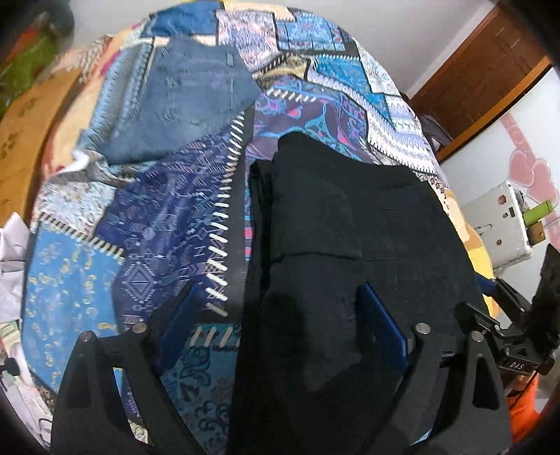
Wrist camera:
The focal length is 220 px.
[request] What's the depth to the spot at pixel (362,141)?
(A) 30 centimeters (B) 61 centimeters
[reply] (A)
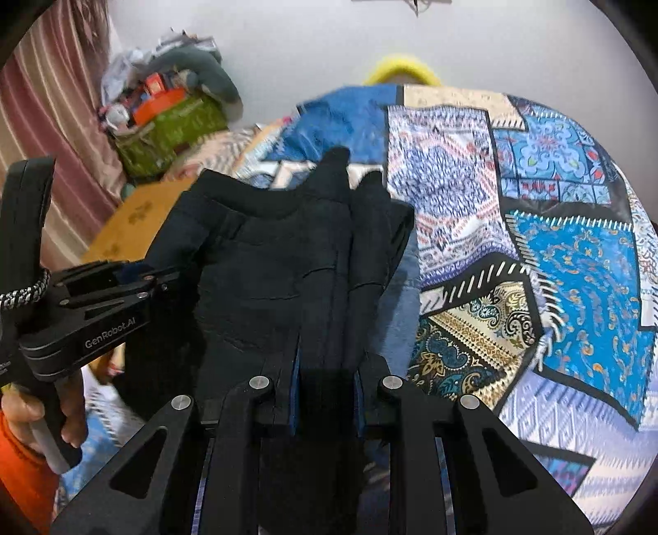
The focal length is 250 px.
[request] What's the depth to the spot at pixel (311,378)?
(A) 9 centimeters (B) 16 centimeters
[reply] (A)
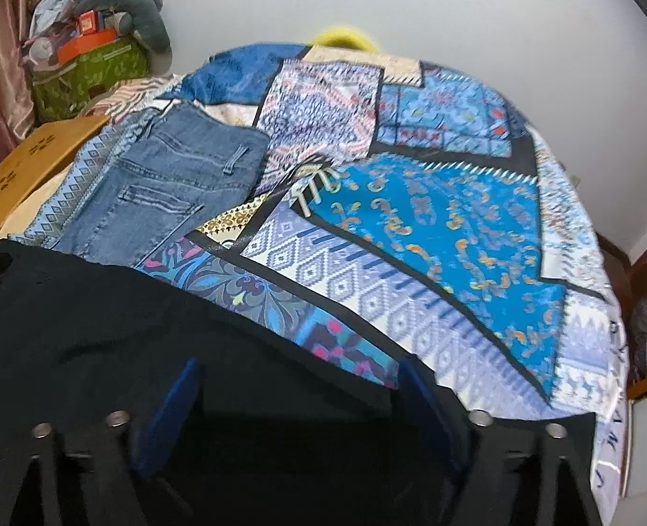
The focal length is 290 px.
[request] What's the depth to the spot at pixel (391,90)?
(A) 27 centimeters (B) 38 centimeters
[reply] (B)
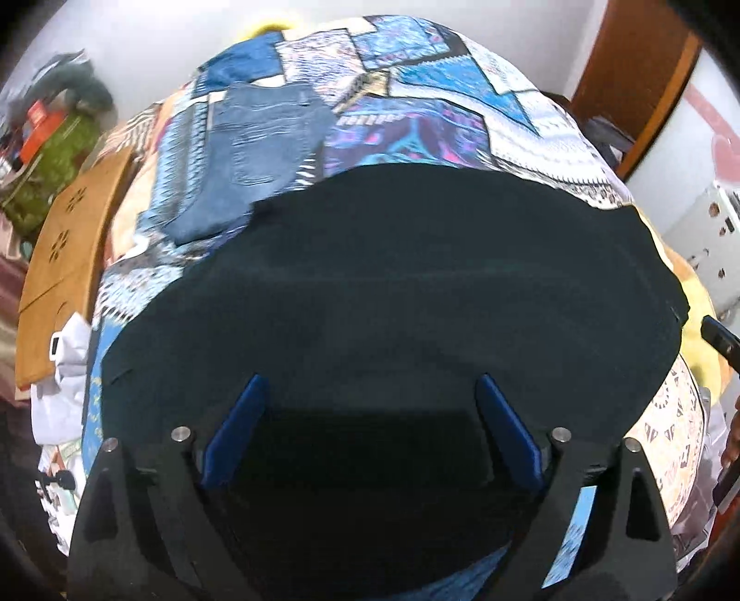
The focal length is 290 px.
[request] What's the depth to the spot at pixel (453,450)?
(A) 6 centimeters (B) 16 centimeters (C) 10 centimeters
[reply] (C)
